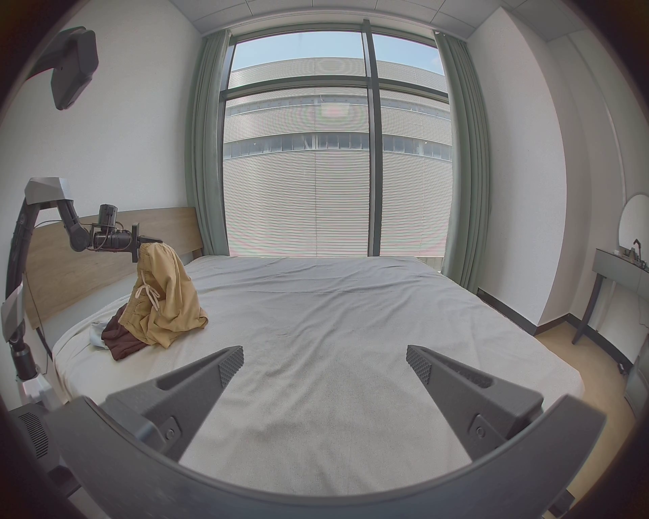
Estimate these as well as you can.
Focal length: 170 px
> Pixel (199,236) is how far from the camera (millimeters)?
1432 millimeters
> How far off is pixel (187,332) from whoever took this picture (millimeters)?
494 millimeters
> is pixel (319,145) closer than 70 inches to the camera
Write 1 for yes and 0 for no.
1
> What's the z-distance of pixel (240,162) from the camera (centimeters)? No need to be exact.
141 centimeters
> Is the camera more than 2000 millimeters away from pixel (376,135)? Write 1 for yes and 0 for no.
0
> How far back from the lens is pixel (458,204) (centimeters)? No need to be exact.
125 centimeters
